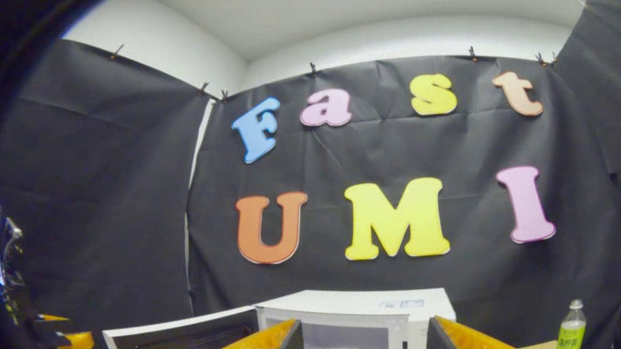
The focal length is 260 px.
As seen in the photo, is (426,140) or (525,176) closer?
(525,176)

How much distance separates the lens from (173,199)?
1038mm

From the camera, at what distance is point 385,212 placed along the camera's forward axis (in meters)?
0.79

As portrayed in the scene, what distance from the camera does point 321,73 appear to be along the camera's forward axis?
1.17m

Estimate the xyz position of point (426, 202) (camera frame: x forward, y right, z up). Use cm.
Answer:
(74.7, 37.5, -9.6)

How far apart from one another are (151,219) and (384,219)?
0.95 m

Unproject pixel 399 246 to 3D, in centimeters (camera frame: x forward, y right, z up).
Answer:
(71.8, 27.5, -25.4)

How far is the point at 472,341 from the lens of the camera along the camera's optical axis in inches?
3.08

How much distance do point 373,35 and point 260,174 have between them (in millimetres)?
1622

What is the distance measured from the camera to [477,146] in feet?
2.45

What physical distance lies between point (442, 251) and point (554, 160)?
1.915ft

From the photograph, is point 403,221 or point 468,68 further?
point 468,68

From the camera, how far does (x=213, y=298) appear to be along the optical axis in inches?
35.20

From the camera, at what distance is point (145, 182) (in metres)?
0.94

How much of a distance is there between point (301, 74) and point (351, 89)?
33.2cm

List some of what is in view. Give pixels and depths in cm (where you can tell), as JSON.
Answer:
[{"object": "bottle", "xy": [570, 330]}, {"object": "microwave", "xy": [400, 309], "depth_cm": 36.1}]

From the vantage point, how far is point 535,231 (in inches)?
20.63

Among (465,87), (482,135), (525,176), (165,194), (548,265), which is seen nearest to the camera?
(548,265)
